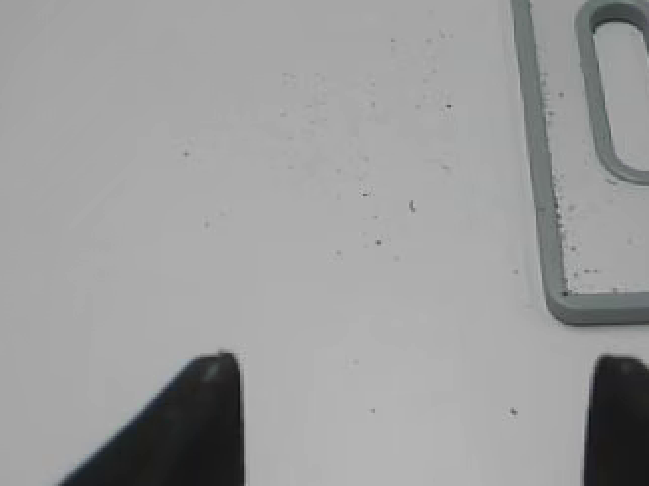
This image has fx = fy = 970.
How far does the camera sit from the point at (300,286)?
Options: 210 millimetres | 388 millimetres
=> 388 millimetres
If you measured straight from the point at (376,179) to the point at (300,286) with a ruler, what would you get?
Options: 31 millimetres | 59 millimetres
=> 59 millimetres
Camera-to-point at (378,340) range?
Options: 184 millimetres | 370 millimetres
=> 370 millimetres
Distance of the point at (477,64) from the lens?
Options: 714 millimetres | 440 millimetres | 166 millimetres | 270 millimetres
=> 440 millimetres
